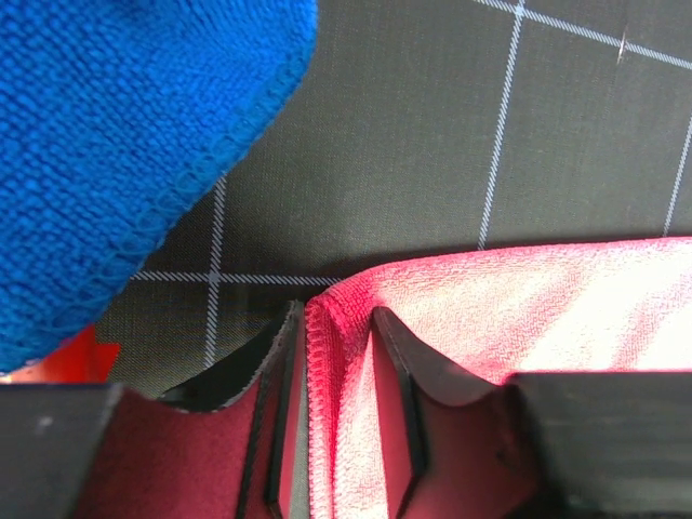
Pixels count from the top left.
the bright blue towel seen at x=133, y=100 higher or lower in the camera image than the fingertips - higher
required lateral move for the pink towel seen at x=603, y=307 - right
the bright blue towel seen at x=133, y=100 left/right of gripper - left
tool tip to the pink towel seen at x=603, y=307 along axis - 24 mm
